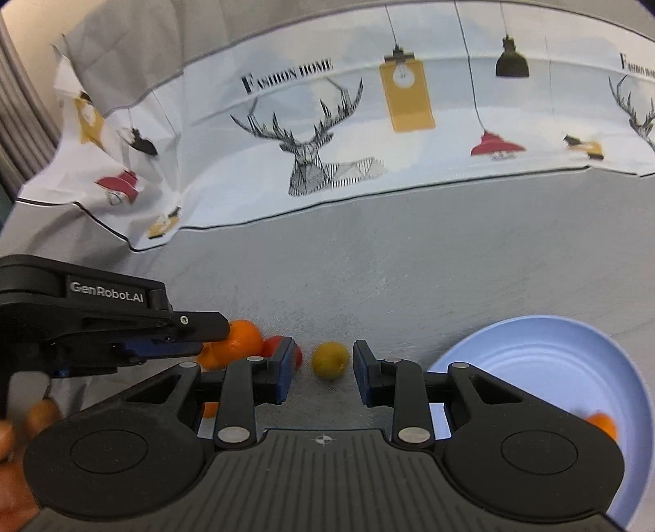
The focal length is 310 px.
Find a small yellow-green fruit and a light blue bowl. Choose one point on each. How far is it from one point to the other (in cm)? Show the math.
Small yellow-green fruit: pixel (330, 360), depth ≈ 21.4 cm
Light blue bowl: pixel (553, 360), depth ≈ 16.6 cm
Offset across the image ≈ 15.8 cm
Depth offset = 21.4 − 16.6 = 4.8 cm
Straight-line distance = √(offset across the image² + depth offset²) = √(15.8² + 4.8²) = 16.5 cm
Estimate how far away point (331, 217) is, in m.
0.33
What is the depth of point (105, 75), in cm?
33.9
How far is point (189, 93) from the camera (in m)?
0.37
